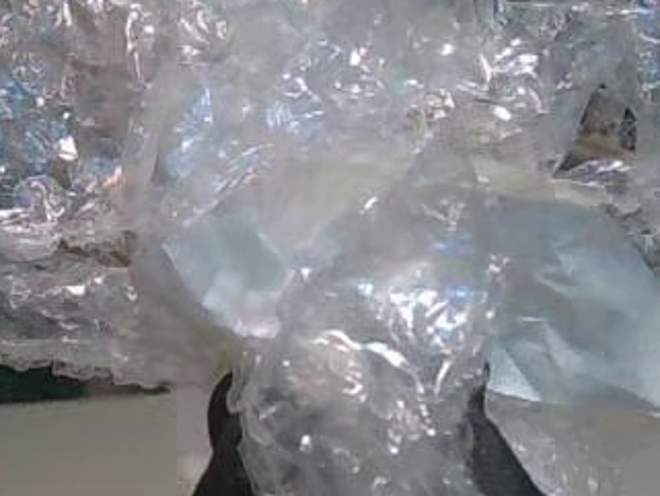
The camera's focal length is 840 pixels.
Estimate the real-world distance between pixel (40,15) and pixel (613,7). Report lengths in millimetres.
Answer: I'd say 66 mm.
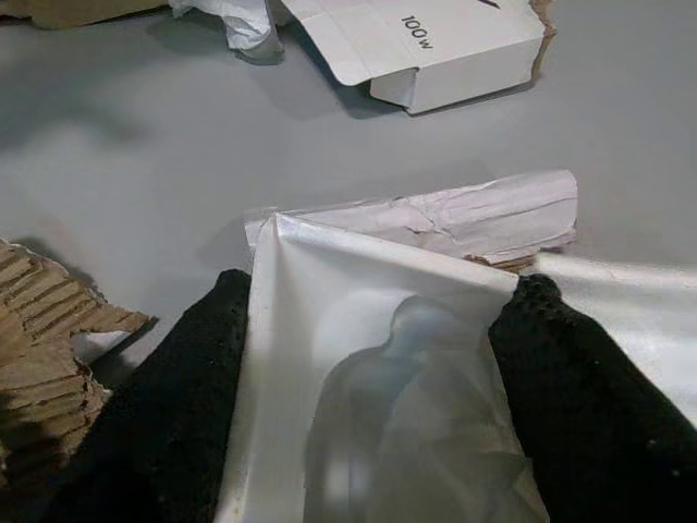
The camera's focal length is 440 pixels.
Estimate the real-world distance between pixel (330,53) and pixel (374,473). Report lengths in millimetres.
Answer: I'd say 143 mm.
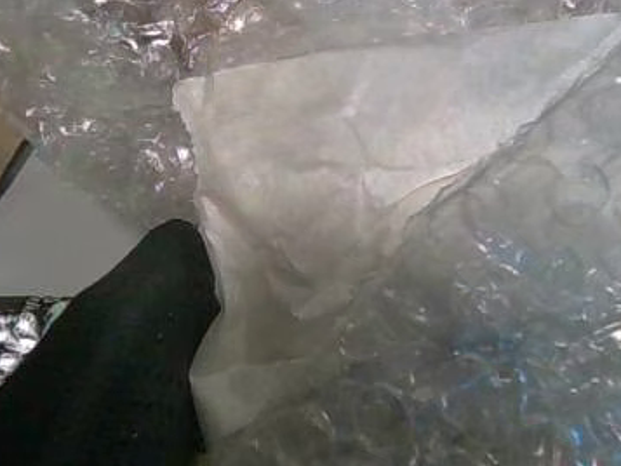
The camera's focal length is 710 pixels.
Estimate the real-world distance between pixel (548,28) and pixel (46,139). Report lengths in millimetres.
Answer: I'd say 70 mm.
